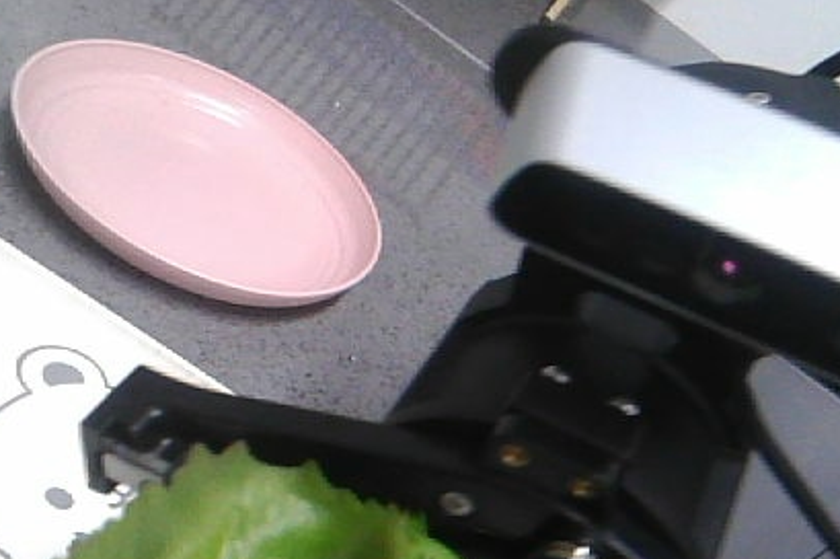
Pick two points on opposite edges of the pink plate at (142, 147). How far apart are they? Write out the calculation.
Actual span ≈ 19.3 cm
Endpoints: (15, 78), (366, 270)
Apparent span = sqrt((366 - 15)^2 + (270 - 78)^2) = 400 px
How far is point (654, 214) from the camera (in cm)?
14.6
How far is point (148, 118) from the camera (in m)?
0.56
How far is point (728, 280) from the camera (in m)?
0.15
